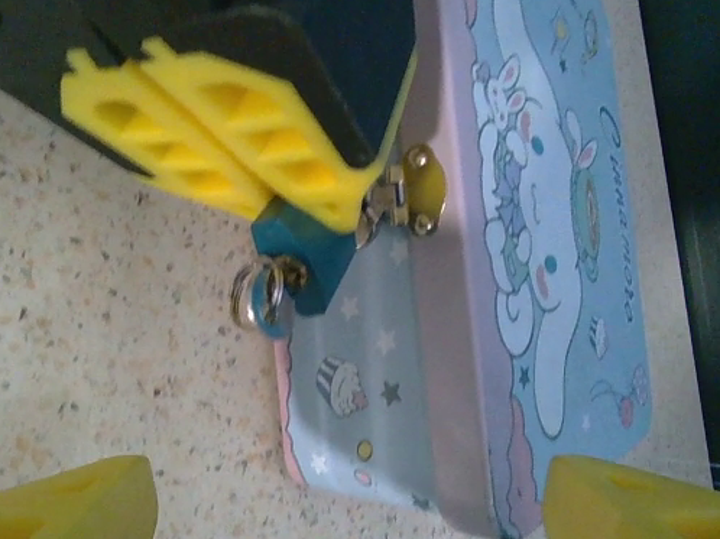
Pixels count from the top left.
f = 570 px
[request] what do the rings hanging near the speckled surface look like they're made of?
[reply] they look like shiny silver metal.
[request] Say the depth of the padlock at pixel column 304, row 246. Use centimetres. Reply in plain English.
[reply] Roughly 11.6 centimetres.
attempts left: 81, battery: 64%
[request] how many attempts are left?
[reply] 81 attempts
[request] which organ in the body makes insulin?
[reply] the pancreas
[request] Looking at this photo, what's the depth of the surface at column 46, row 85, in centimetres? Reply in plain English.
[reply] 8.3 centimetres.
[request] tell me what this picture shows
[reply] it's a close-up of yellow robot gripper fingers at a little teal lock on a pastel box decorated with a white cartoon character.
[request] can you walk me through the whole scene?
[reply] yellow gripper fingers are reaching in from the top toward a small teal padlock on the clasp of a pastel cartoon box. the box sits on a pale speckled surface, and two more yellow tips poke in at the bottom corners.
